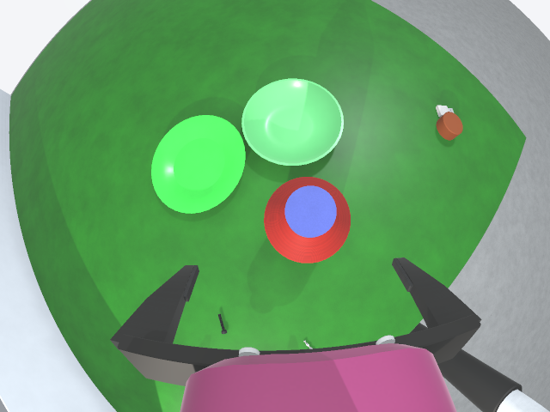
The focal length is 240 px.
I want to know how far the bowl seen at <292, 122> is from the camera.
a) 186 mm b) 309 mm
b
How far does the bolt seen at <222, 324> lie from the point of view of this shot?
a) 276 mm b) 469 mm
a
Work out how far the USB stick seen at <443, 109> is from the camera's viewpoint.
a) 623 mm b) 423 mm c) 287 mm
c
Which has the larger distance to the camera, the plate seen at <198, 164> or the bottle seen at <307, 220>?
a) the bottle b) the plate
b
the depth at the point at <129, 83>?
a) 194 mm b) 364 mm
b
